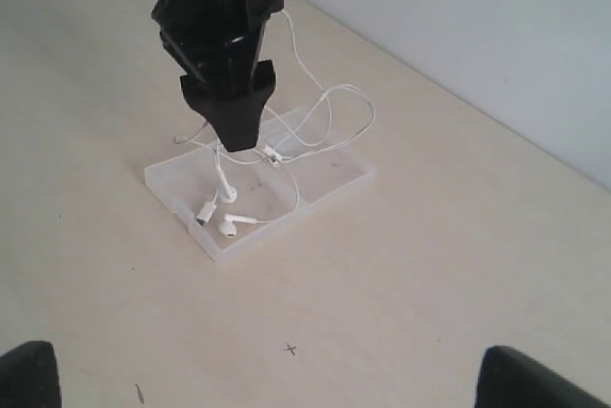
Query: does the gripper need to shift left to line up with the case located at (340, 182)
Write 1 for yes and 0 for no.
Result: 0
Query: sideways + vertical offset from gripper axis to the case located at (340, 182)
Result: 77 millimetres to the right and 61 millimetres down
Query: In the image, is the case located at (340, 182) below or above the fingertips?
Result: above
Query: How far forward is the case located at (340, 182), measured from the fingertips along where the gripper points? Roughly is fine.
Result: ~405 millimetres
